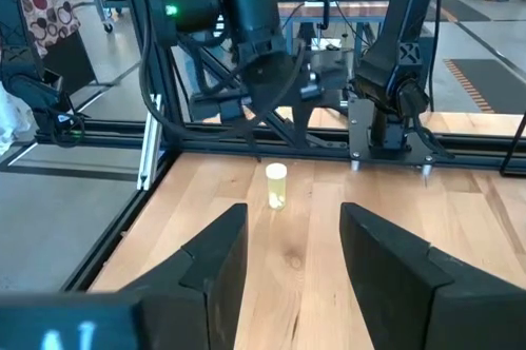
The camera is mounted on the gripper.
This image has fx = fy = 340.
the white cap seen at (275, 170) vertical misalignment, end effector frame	down by 12.0 centimetres
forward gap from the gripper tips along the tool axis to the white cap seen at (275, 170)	32.9 centimetres
